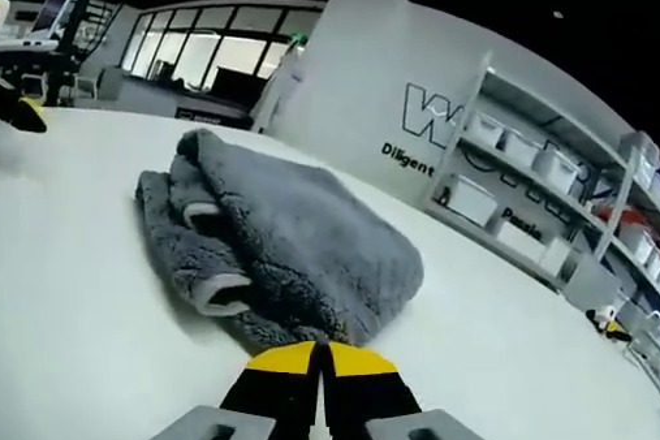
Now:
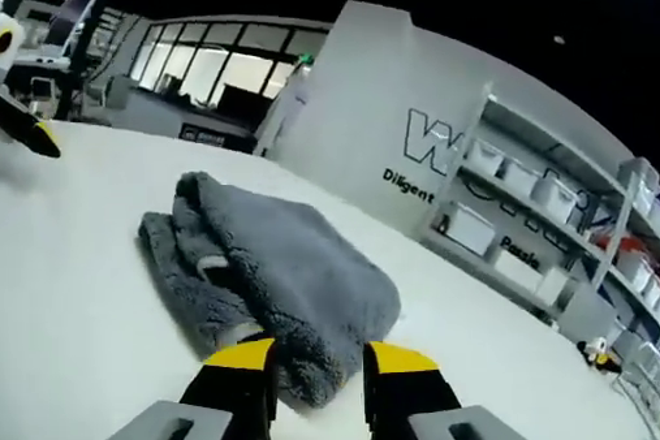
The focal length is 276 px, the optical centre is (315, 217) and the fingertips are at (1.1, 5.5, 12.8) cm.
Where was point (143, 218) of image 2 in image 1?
[140, 178]
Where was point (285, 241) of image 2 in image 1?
[289, 195]
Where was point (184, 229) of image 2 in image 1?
[178, 183]
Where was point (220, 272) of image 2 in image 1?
[209, 220]
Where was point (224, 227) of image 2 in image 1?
[217, 174]
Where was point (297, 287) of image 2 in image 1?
[297, 238]
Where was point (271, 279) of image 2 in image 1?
[264, 226]
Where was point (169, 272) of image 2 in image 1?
[156, 224]
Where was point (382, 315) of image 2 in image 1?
[400, 280]
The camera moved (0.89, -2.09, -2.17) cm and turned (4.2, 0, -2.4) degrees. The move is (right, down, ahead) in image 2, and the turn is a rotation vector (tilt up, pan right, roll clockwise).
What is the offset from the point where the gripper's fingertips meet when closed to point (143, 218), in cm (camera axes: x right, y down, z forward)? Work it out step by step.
In image 1: (140, 178)
Lens distortion: too large to triangulate
Estimated depth ≈ 20.2 cm
Right of the camera ≈ -14.7 cm
Down from the camera ≈ 0.0 cm
Offset = (right, down, depth) - fingertips = (-14.7, 0.0, 20.2) - (1.1, 5.5, 12.8) = (-15.8, -5.5, 7.4) cm
Between the fingers? no
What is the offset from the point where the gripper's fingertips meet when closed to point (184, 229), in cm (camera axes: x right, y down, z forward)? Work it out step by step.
In image 1: (178, 183)
Lens distortion: too large to triangulate
Estimated depth ≈ 19.0 cm
Right of the camera ≈ -9.9 cm
Down from the camera ≈ 0.9 cm
Offset = (right, down, depth) - fingertips = (-9.9, 0.9, 19.0) - (1.1, 5.5, 12.8) = (-11.0, -4.6, 6.2) cm
Between the fingers? no
